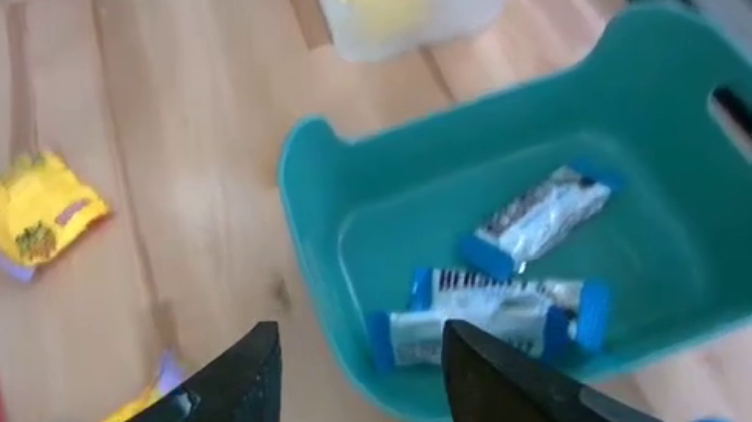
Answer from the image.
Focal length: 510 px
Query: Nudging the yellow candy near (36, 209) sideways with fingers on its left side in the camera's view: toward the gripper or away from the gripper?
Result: toward the gripper
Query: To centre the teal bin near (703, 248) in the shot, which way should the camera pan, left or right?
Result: right
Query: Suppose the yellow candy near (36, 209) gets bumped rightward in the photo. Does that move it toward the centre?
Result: yes
